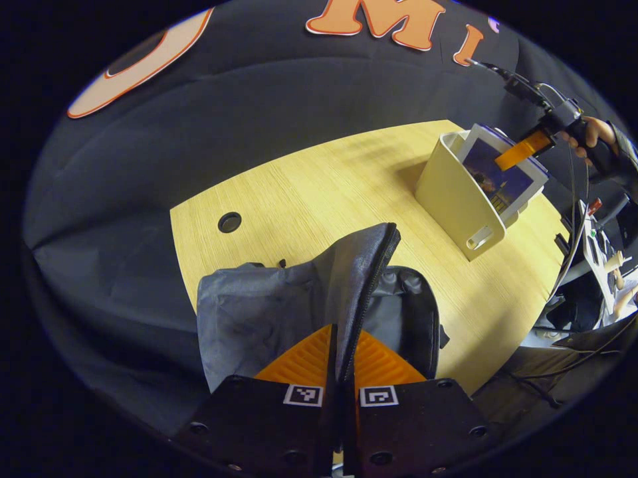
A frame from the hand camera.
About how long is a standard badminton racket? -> A standard badminton racket is about 67 centimetres long.
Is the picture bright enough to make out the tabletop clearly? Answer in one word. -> Yes
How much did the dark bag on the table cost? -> I can't tell the bag's price from a photo.
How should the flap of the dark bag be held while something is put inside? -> Grip its edge and lift gently.
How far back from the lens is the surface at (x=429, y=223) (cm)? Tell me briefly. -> The z-distance from the camera to the surface at (x=429, y=223) is 44.0 centimeters.
